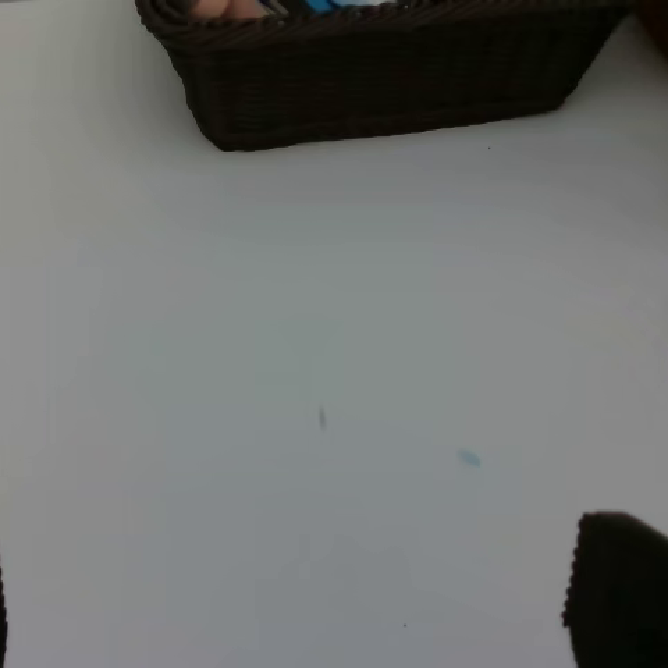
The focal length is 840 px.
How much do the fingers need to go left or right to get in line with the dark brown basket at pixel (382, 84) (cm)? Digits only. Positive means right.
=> 6.0
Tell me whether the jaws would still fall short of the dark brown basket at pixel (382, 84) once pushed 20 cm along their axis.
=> yes
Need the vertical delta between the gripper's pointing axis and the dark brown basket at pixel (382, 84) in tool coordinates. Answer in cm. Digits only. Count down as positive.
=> -2.5
